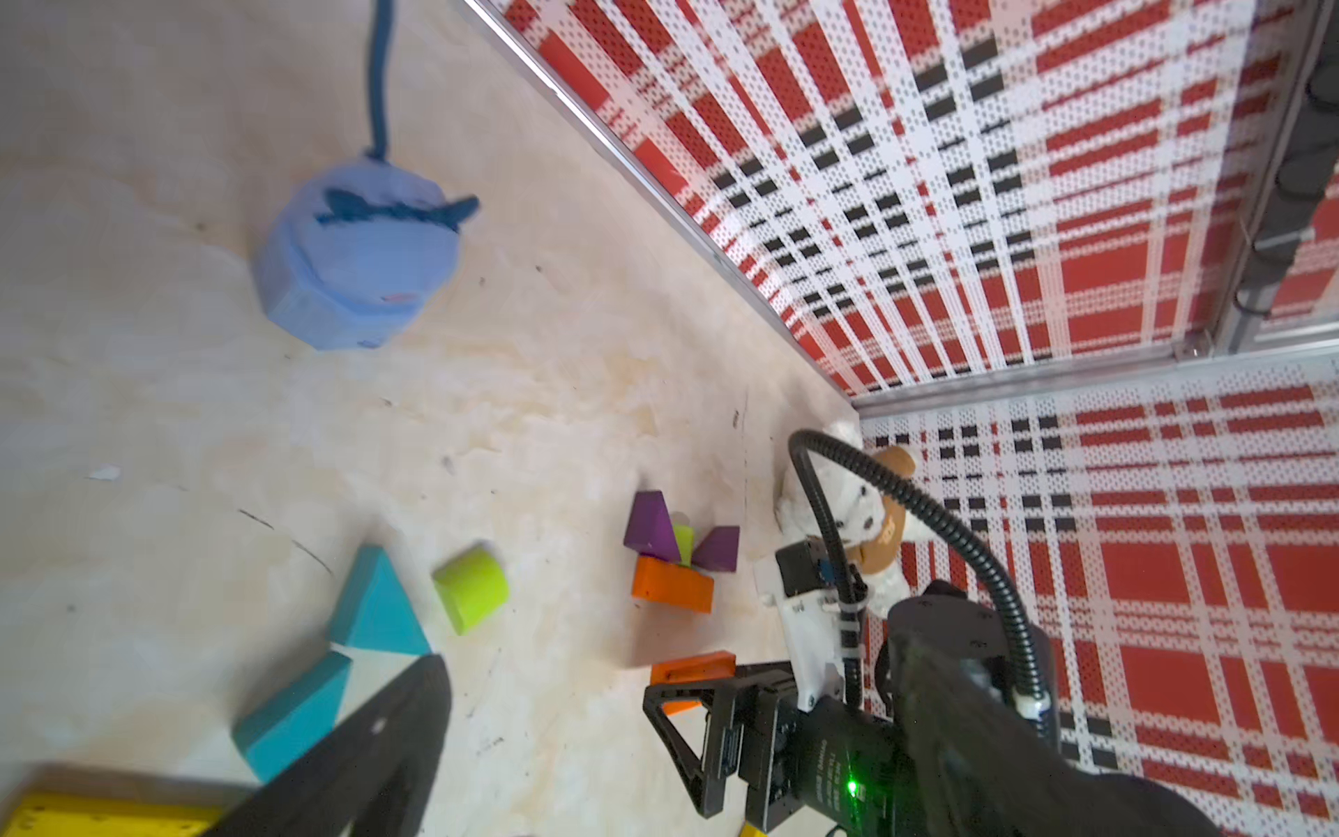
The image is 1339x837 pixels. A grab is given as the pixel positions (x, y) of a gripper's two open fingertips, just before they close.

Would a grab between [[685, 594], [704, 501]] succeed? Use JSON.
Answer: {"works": false, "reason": "finger_hits_object"}

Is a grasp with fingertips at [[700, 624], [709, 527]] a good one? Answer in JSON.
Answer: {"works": false, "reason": "off_balance"}

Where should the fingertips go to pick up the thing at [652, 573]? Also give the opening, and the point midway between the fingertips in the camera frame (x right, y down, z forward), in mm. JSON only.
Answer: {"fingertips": [[663, 617], [678, 512]], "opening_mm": 82, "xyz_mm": [-3, 118, 400]}

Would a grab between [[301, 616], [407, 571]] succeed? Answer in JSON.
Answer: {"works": true}

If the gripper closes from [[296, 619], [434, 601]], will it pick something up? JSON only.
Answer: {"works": true}

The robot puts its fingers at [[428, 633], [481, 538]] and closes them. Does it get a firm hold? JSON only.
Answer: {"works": false, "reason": "blocked"}

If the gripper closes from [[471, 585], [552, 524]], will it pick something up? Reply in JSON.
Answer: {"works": false, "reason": "finger_hits_object"}

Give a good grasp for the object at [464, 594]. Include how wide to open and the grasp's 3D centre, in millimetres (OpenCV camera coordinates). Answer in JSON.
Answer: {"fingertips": [[425, 621], [508, 561]], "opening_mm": 53, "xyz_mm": [-118, 95, 270]}

